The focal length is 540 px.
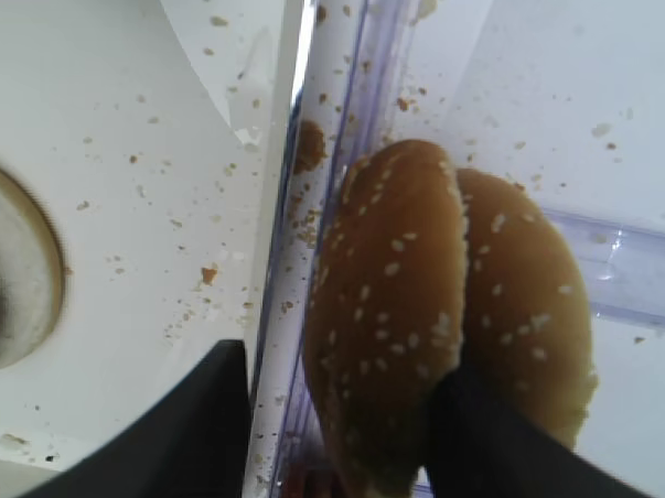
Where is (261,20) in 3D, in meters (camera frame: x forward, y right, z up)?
(0.155, -0.020, 0.066)

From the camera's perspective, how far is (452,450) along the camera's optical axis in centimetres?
7.7

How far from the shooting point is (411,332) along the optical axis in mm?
93

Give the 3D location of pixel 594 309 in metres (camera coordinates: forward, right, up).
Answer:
(0.192, 0.093, -0.021)

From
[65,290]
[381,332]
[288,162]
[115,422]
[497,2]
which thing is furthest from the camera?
[115,422]

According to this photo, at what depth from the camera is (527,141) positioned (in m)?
0.167

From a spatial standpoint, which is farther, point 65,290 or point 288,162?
point 65,290

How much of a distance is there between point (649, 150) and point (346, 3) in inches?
4.01

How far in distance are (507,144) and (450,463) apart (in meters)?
0.119

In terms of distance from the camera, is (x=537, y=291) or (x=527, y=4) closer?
(x=537, y=291)

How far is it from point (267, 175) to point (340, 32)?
0.050m

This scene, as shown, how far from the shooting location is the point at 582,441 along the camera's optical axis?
0.723ft

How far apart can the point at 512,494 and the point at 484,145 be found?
12.2cm

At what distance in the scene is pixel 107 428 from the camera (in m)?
0.236

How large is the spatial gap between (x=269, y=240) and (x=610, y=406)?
0.146 meters

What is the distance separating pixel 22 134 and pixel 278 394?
139 mm

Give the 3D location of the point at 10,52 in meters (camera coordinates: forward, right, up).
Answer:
(0.165, -0.098, 0.060)

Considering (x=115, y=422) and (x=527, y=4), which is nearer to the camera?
(x=527, y=4)

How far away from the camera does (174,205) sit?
184 mm

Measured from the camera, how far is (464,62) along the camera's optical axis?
0.519ft

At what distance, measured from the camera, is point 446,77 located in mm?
160

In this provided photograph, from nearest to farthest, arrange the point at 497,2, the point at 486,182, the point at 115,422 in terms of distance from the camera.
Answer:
the point at 486,182, the point at 497,2, the point at 115,422

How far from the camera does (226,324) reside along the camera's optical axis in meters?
0.206
